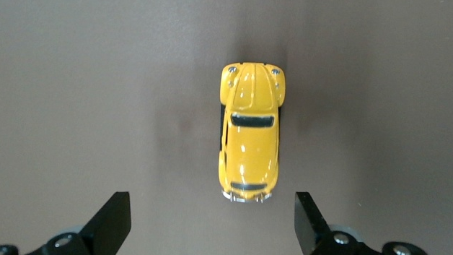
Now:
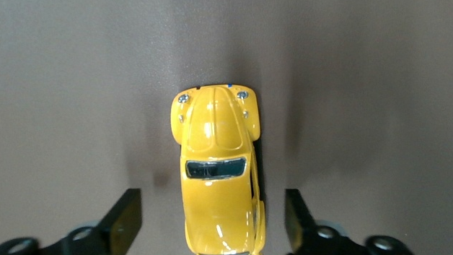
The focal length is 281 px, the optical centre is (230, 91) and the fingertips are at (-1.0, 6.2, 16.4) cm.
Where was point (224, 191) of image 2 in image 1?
[257, 137]
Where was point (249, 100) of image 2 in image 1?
[280, 76]
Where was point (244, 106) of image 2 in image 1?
[276, 80]
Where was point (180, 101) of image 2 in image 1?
[229, 71]
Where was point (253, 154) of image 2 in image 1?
[277, 115]
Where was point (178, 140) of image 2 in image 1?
[224, 98]
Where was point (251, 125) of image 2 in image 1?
[279, 94]
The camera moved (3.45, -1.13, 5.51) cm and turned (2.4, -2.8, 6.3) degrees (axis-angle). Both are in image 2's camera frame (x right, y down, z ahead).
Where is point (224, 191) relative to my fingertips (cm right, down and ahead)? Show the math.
In image 1: (257, 137)
Lens distortion: small
Corrected for the turn = (257, 137) rotated by (-2.4, 2.8, -6.3) degrees = (277, 145)
Parallax in x = 277 − 224 = 53 px
Pixels from centre = 277 − 230 = 47 px
Depth = (focal length × move right − pixels from centre × move ahead) ÷ parallax = (281 × 3.45 − 47 × 5.51) ÷ 53 = (969.45 − 258.97) ÷ 53 = 710.48 ÷ 53 = 13.4 cm
Right of the camera = (x − centre x) × depth ÷ focal length = (224 − 230) × 13.4 ÷ 281 = -0.3 cm
Down from the camera = (y − centre y) × depth ÷ focal length = (191 − 91) × 13.4 ÷ 281 = 4.8 cm
Offset = (right, down, depth) − fingertips = (-0.3, 4.8, 13.4) − (-1.0, 6.2, 16.4) = (0.7, -1.4, -3.0) cm
Between the fingers? maybe
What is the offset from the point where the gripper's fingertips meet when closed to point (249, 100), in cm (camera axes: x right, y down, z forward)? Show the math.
In image 1: (280, 76)
Lens distortion: small
Corrected for the turn = (280, 76) rotated by (-2.4, 2.8, -6.3) degrees = (293, 81)
Parallax in x = 293 − 249 = 44 px
Pixels from centre = 293 − 230 = 63 px
Depth = (focal length × move right − pixels from centre × move ahead) ÷ parallax = (281 × 3.45 − 63 × 5.51) ÷ 44 = (969.45 − 347.13) ÷ 44 = 622.32 ÷ 44 = 14.1 cm
Right of the camera = (x − centre x) × depth ÷ focal length = (249 − 230) × 14.1 ÷ 281 = 1.0 cm
Down from the camera = (y − centre y) × depth ÷ focal length = (100 − 91) × 14.1 ÷ 281 = 0.5 cm
Offset = (right, down, depth) − fingertips = (1.0, 0.5, 14.1) − (-1.0, 6.2, 16.4) = (2.0, -5.7, -2.3) cm
Between the fingers? no
